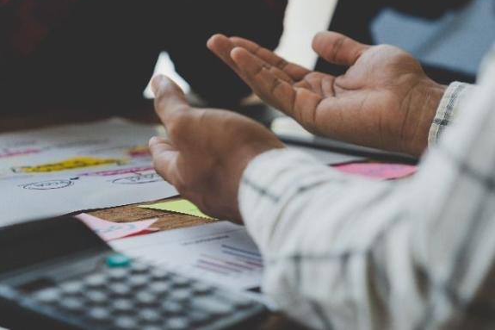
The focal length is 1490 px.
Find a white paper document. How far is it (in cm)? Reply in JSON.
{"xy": [10, 174], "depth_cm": 135.1}
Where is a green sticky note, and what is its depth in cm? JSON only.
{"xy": [178, 208], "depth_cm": 121.2}
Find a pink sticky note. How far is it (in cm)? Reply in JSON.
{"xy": [378, 170], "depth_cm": 136.6}
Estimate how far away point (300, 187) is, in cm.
95.2
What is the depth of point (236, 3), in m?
1.80
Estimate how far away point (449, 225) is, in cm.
82.1
